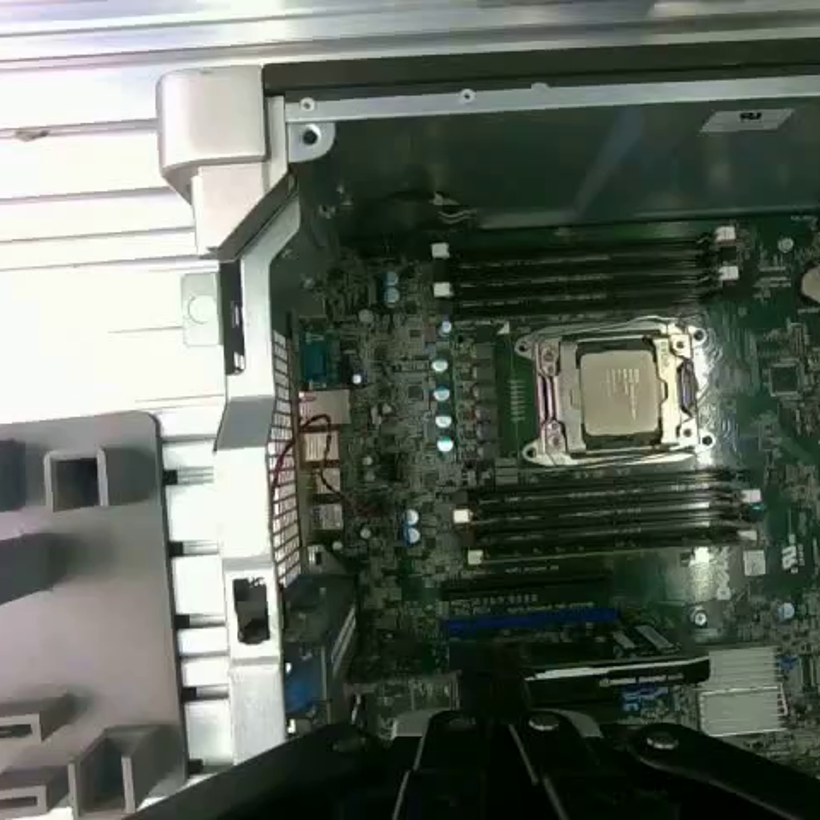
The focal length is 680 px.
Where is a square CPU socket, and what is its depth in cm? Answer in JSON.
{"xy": [622, 392], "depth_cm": 35.1}
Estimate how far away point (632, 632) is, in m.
0.318
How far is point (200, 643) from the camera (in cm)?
36.6
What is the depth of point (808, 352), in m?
0.361
